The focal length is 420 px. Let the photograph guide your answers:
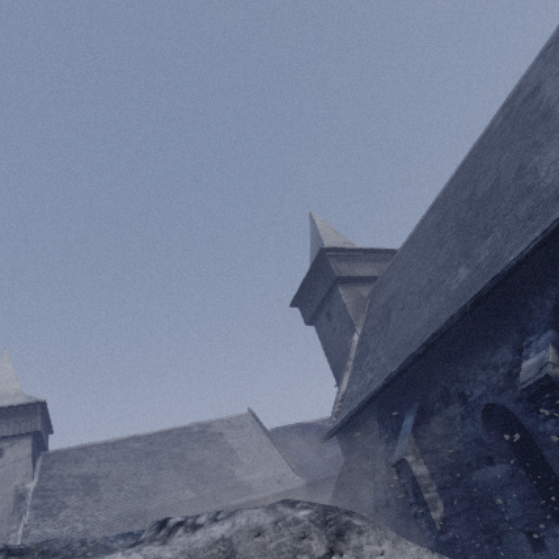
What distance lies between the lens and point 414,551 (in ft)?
8.80

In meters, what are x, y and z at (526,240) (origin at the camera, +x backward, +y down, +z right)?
(-8.10, -0.70, 4.73)

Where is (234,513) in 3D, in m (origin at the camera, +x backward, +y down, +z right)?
(-2.80, 1.67, -0.32)

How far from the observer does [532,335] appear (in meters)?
7.99

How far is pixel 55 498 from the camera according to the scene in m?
19.1

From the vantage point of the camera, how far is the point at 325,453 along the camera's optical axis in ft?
79.2

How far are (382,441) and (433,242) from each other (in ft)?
21.6

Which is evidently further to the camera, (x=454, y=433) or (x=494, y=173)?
(x=494, y=173)

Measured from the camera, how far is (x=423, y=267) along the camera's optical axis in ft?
44.7

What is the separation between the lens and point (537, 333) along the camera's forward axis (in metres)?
7.87

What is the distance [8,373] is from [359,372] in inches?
834

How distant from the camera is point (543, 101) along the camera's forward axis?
35.0 ft

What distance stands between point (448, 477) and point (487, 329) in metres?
3.79

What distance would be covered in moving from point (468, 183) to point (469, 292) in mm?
5186

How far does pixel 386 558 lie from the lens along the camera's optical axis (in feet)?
8.60

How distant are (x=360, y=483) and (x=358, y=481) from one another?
0.39ft

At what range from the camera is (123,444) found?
23441 millimetres

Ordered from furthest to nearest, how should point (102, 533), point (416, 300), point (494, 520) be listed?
point (102, 533)
point (416, 300)
point (494, 520)

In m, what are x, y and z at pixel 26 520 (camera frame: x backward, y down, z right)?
(-17.67, 10.81, -11.30)

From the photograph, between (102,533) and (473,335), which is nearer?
(473,335)

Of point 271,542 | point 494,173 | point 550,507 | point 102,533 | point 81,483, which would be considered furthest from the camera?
point 81,483

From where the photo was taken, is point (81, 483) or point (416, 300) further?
point (81, 483)

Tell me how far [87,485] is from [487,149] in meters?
22.4
